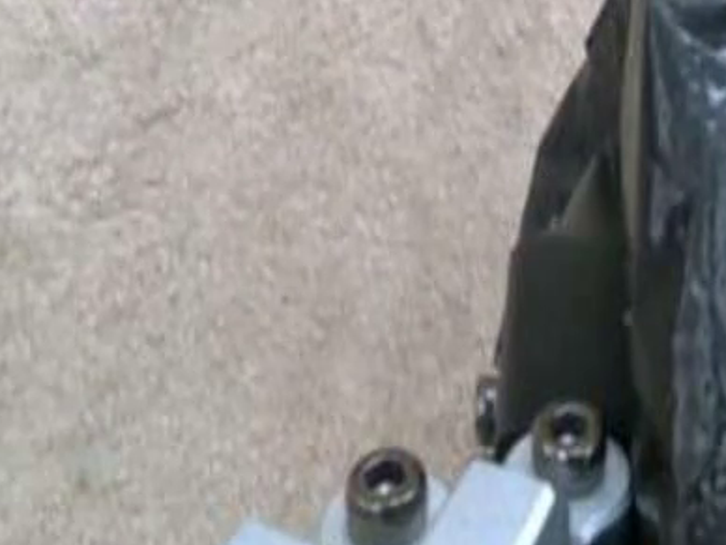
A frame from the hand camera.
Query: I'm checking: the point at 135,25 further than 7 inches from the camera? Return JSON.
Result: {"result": true}
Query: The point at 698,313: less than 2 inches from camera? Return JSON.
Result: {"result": false}
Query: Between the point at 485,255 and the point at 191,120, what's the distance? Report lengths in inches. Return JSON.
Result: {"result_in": 4.7}
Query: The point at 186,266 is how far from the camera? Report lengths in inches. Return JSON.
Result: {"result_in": 14.2}
